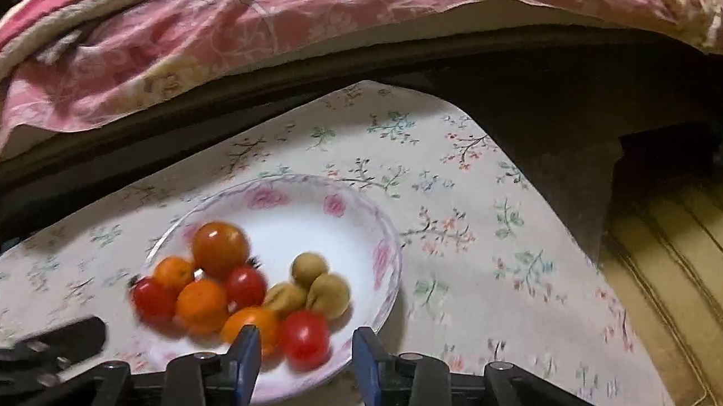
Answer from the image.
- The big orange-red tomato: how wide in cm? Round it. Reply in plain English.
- The true width of the big orange-red tomato is 4 cm.
